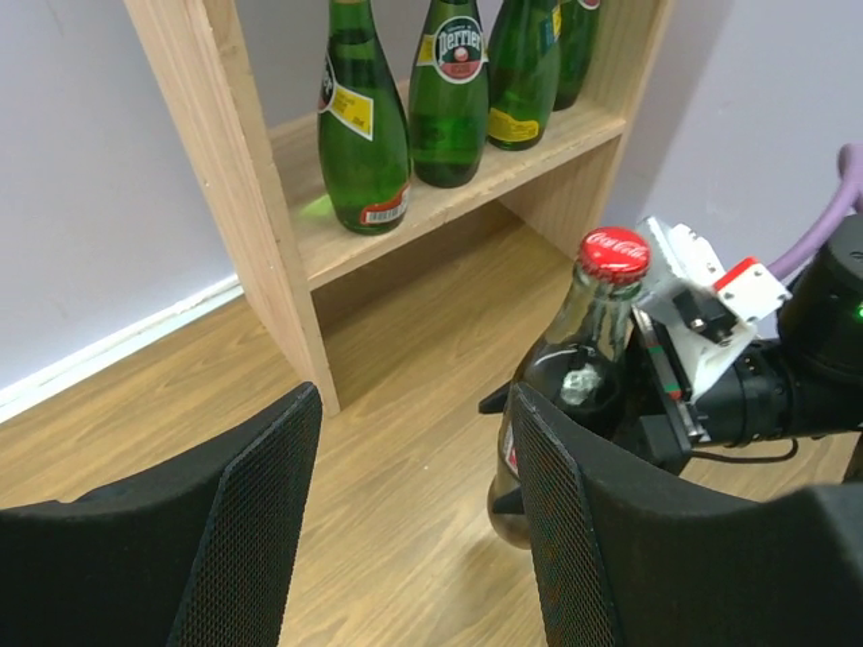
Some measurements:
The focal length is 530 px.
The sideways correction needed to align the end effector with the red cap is 7.4 cm to the right.
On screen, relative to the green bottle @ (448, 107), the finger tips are lower.
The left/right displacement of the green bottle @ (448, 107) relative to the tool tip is 1.7 cm to the right.
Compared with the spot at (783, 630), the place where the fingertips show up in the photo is higher.
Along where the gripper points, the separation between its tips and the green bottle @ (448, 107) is 31.3 cm.
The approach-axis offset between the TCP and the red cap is 6.7 cm.
